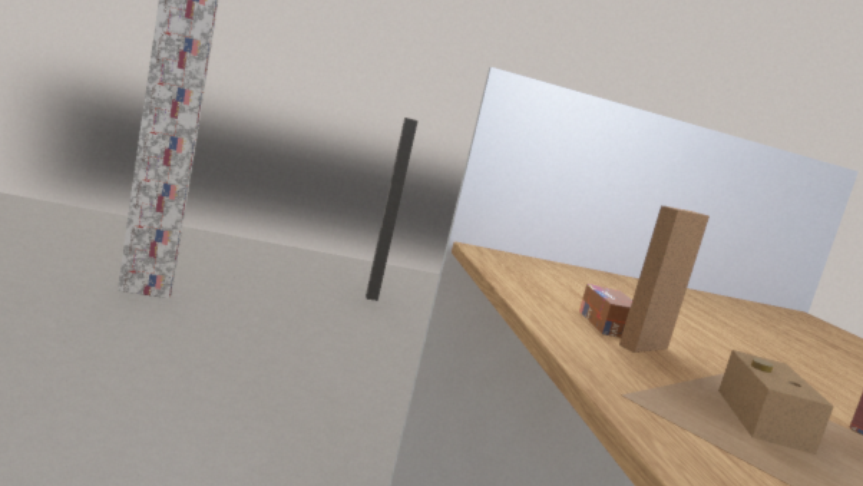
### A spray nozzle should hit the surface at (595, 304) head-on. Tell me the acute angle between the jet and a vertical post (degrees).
89 degrees

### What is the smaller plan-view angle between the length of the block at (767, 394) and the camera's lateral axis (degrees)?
80 degrees

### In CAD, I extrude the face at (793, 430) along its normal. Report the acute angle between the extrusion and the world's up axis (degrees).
90 degrees

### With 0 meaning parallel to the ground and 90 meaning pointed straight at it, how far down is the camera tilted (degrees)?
10 degrees

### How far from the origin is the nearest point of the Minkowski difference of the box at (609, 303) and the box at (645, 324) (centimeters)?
0.8 centimetres

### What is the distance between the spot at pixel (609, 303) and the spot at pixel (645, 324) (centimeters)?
7.5 centimetres

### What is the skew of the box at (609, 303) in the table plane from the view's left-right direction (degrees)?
85 degrees

